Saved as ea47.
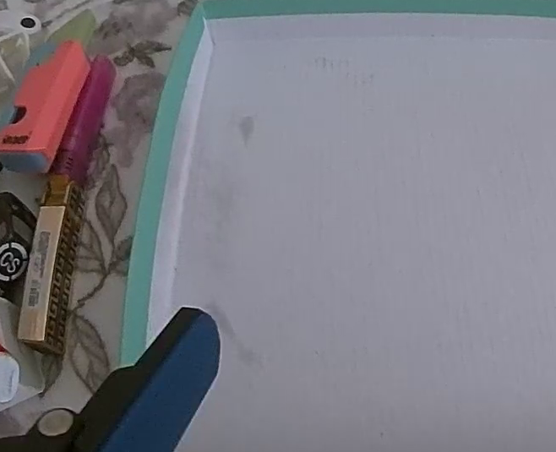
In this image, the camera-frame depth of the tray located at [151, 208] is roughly 21.2 cm.
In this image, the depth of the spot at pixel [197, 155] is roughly 24.7 cm.
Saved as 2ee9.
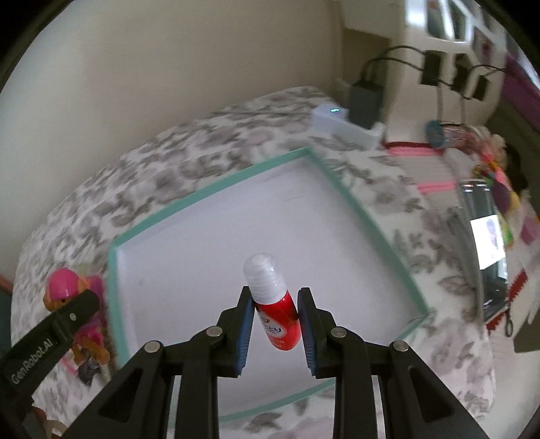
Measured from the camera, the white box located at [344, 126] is 26.5 cm away.
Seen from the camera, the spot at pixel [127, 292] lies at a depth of 20.6 cm.
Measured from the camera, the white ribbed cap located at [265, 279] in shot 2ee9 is 9.6 cm away.
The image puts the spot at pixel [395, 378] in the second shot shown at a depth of 5.0 cm.
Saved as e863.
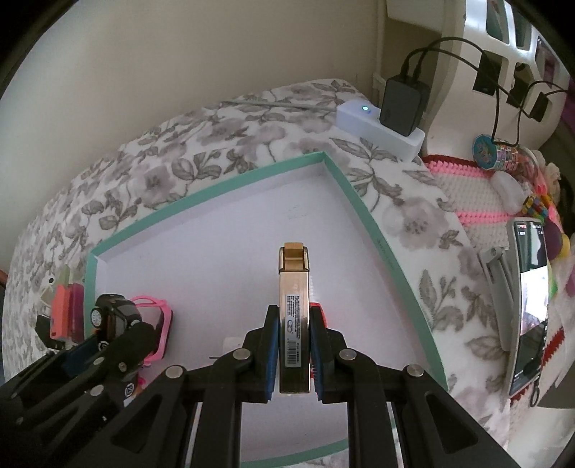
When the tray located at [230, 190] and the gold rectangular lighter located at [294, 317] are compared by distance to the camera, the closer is the gold rectangular lighter.
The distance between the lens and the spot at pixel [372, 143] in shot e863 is 23.7 cm.
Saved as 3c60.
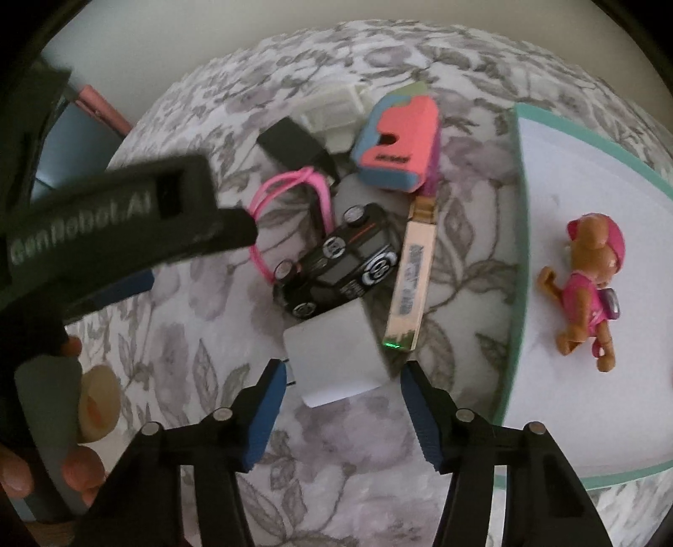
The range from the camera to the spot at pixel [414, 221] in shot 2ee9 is 20.2 cm.
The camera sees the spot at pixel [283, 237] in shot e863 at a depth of 18.8 cm.
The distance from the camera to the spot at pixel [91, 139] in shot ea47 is 25.9 cm.
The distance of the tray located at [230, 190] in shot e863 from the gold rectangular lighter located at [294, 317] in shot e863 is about 14.2 cm.
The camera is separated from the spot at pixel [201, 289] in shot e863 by 17.5 cm.
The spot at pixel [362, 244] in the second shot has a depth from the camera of 19.7 cm.
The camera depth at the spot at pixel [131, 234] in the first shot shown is 23.8 cm.
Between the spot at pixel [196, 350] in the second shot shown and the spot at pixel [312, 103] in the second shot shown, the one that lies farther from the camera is the spot at pixel [312, 103] in the second shot shown.
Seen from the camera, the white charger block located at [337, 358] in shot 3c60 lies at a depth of 11.0 cm.
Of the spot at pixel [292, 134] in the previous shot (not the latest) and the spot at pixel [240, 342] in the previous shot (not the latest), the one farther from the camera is the spot at pixel [292, 134] in the previous shot (not the latest).
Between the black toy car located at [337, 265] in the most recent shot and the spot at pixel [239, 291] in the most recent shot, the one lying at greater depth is the spot at pixel [239, 291] in the most recent shot.
